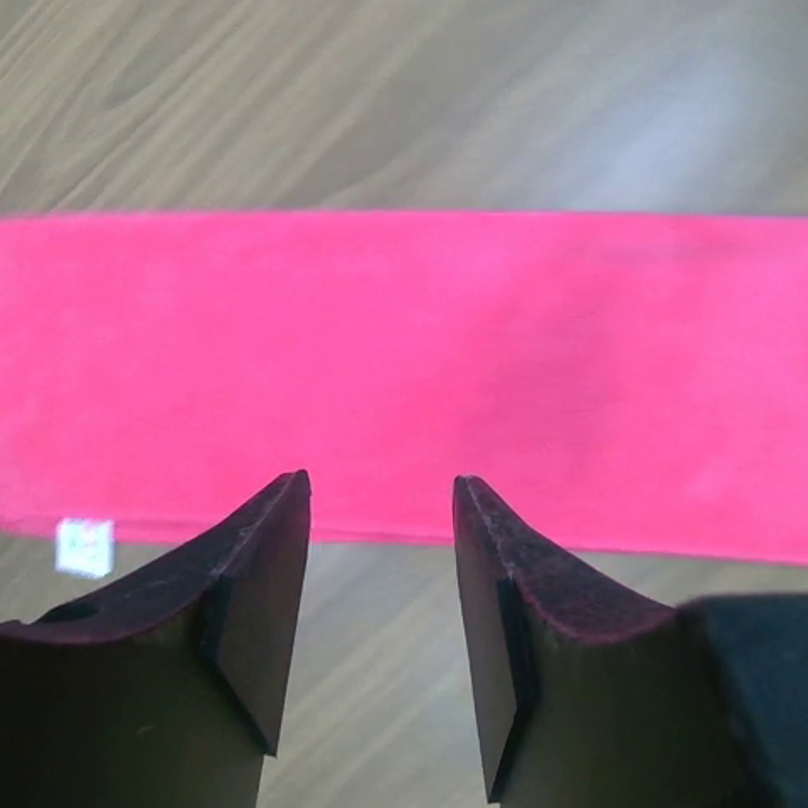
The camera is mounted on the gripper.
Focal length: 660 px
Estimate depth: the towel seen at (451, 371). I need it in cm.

Approximately 29.7cm

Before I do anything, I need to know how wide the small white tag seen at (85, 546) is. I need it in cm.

Approximately 2.9cm

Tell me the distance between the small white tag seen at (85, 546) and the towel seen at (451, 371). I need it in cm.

Approximately 19.6cm

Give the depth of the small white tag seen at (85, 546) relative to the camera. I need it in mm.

Approximately 317mm

